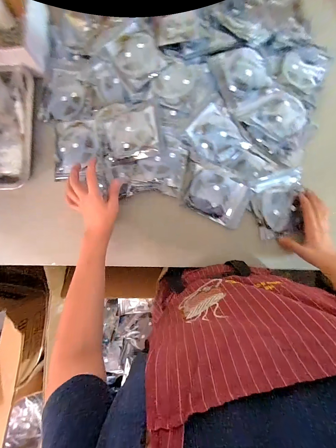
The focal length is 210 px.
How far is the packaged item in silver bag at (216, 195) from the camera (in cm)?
50.1
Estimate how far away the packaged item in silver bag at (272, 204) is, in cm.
48.2
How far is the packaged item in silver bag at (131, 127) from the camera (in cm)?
48.8
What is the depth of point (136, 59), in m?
0.468
